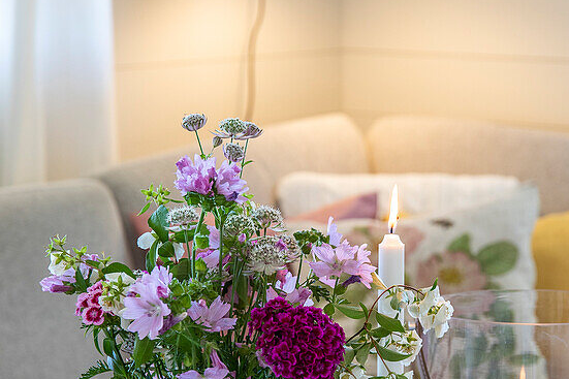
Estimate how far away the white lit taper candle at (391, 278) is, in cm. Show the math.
Opposite edges: (393, 185), (391, 370)
True size ≈ 18.6 cm
Size in pixels = √((393 − 391)² + (370 − 185)²) = 185 px
Focal length ≈ 2460 px
Distance = focal length × true size ÷ size in pixels = 2460 × 18.6 ÷ 185 = 247.3 cm
